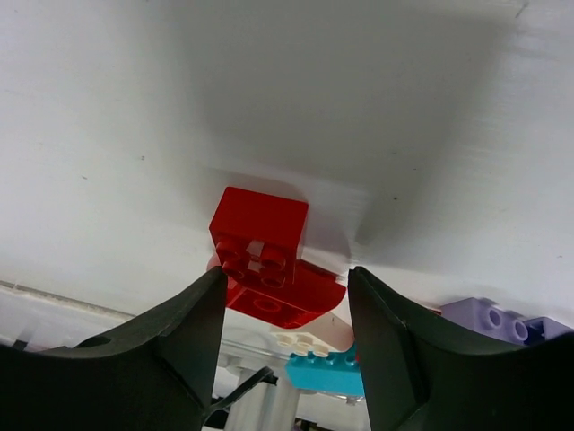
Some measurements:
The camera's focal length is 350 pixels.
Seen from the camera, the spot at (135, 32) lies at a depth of 85 mm.
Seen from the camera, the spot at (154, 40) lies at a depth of 86 mm.
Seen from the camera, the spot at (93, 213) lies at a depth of 175 mm.
